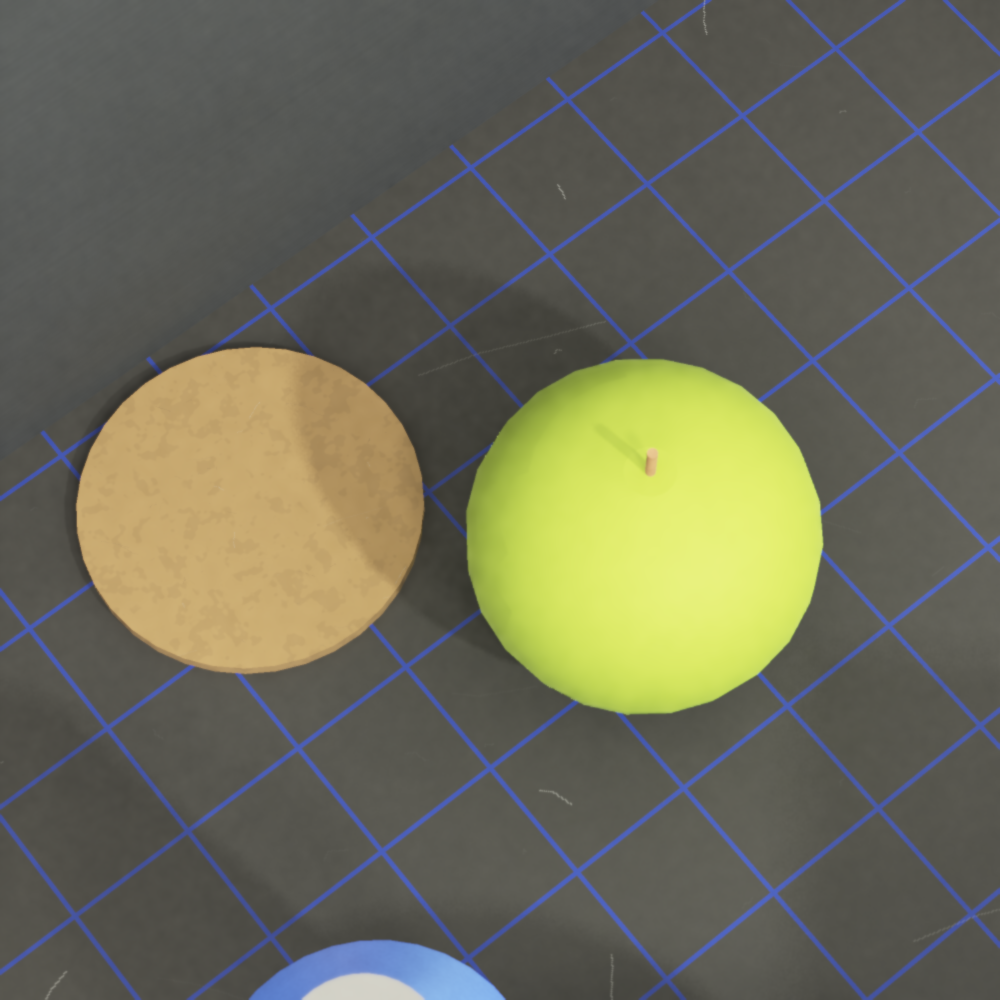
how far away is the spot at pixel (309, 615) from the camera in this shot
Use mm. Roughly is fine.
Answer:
Depth: 675 mm.
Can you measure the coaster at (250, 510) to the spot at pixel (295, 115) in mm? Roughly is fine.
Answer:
About 99 mm.
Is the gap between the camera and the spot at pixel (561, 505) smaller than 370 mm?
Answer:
No
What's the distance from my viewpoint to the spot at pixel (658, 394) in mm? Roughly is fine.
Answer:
It's 622 mm away.
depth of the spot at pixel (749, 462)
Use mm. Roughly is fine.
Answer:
I'd say 617 mm.
